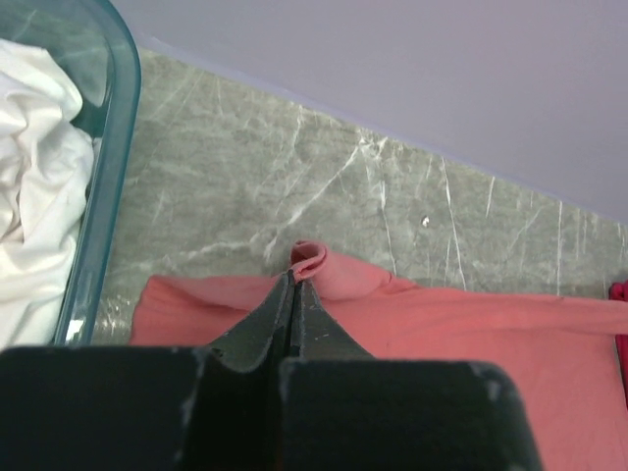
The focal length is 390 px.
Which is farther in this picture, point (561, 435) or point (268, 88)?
point (561, 435)

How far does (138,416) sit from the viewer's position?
0.030m

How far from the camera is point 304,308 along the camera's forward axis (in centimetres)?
10.6

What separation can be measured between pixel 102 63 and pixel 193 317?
0.216 meters

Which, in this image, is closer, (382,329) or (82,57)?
(82,57)

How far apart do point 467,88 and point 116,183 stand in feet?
1.026

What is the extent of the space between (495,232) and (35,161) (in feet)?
1.543

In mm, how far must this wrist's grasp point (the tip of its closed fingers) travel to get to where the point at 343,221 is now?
233

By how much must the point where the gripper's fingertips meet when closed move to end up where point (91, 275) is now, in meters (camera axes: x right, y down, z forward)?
(-0.108, 0.001, 0.047)

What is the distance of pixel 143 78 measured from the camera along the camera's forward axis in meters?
0.316

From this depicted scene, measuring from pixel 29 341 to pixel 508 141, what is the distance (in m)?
0.474

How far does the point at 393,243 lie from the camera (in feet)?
1.312

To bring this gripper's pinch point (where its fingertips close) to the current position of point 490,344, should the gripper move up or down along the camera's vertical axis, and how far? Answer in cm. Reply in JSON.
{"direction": "down", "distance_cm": 10.5}

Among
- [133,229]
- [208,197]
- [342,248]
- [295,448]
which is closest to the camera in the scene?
[295,448]

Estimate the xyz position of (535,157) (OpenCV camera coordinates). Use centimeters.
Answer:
(27.4, -9.9, 46.9)

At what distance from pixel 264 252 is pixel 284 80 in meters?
0.165

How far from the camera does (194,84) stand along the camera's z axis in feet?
1.104

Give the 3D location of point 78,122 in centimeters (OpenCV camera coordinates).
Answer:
(-17.0, -8.4, 27.5)

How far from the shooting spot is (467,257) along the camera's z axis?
447 millimetres

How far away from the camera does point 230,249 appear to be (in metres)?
0.317

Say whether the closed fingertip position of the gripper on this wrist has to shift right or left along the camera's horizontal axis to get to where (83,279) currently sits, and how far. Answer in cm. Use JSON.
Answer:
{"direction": "left", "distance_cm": 11.1}

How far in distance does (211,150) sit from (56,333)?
18.6cm

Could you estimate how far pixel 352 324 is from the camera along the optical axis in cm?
35.8

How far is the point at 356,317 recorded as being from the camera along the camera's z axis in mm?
362

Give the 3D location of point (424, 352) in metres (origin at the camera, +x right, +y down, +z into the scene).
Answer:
(0.113, 0.116, 0.388)

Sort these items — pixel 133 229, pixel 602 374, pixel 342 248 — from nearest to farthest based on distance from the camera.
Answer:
pixel 133 229, pixel 342 248, pixel 602 374

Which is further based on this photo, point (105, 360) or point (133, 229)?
point (133, 229)
